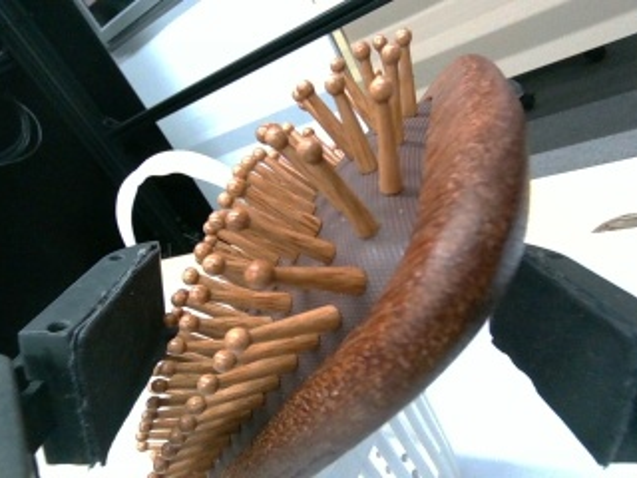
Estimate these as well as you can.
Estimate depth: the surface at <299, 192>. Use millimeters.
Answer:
69
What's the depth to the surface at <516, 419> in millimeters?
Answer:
185
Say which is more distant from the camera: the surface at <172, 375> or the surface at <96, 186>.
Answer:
surface at <96, 186>
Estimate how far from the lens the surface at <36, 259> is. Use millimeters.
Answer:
1261
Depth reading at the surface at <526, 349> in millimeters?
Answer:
84
